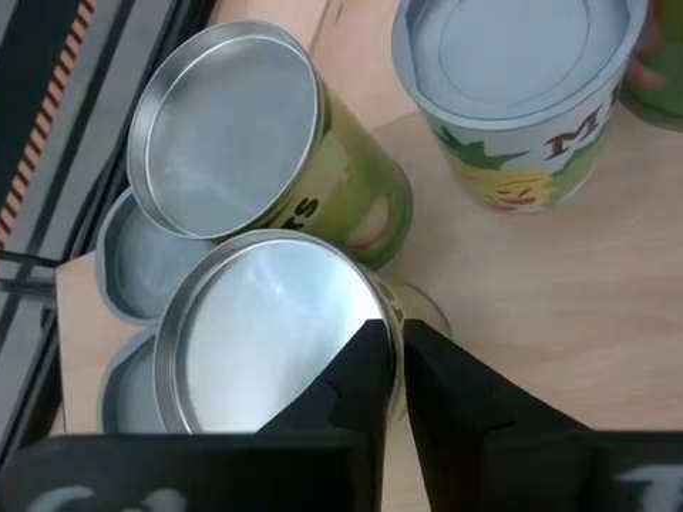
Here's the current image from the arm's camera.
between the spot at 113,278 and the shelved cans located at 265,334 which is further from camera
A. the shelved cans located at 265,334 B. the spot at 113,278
B.
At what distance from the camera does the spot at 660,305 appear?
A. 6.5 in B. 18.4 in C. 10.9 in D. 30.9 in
A.
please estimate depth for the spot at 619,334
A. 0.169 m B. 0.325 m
A.
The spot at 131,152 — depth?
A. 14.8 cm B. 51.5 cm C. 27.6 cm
A.
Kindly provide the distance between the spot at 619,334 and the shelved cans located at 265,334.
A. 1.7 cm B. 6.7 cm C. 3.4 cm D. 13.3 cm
D.
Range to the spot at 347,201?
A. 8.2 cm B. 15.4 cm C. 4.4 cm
B.
